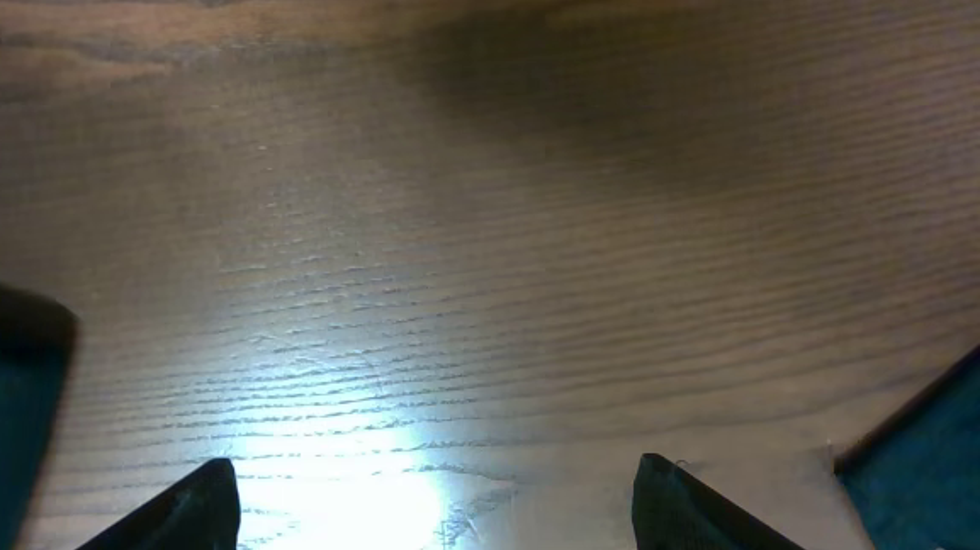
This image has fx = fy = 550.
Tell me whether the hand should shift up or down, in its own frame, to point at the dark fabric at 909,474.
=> down
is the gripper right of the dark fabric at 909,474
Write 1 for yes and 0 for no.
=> 0
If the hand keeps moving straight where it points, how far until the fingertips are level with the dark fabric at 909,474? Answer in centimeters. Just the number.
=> 10.7
